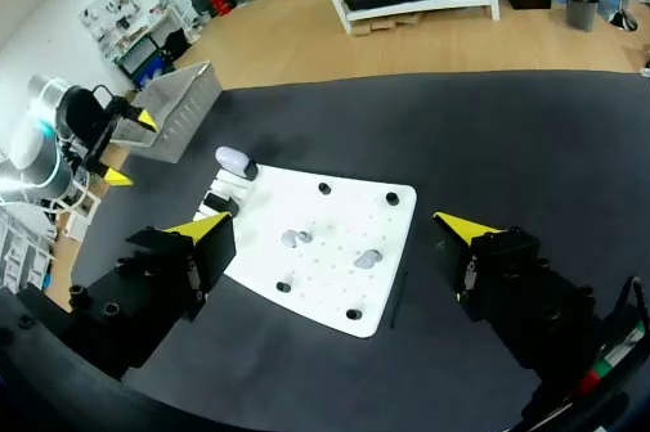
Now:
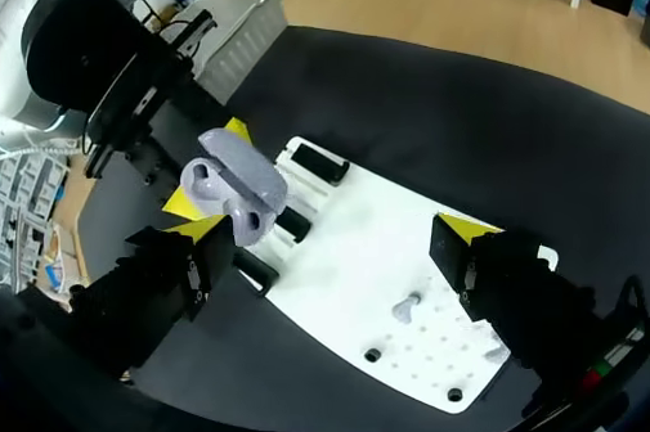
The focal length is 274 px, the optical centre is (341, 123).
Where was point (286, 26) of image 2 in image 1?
[221, 91]
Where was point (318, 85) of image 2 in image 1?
[242, 126]
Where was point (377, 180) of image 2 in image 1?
[277, 173]
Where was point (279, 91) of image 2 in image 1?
[217, 137]
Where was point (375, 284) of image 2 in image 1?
[279, 239]
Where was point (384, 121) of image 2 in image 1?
[282, 138]
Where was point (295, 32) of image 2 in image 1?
[230, 94]
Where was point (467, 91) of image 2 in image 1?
[337, 104]
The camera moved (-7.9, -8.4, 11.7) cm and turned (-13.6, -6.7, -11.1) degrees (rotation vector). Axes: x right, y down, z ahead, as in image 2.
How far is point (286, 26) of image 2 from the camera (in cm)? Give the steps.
Match in image 1: (221, 91)
Lens distortion: too large to triangulate
Estimated depth ≈ 46.5 cm
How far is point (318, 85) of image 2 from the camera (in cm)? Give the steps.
Match in image 1: (242, 126)
Lens distortion: small
Without the rotation = (242, 126) rotated by (13.6, 6.7, 11.1) degrees = (282, 45)
Shift in y = 45 − 85 = -40 px
Pixels from centre = 45 − 123 = -78 px
Depth = (focal length × move down − pixels from centre × move ahead) ÷ shift = (274 × (-8.4) − (-78) × 11.7) ÷ (-40) = (-2301.6 − (-912.6)) ÷ (-40) = -1389 ÷ (-40) = 34.7 cm
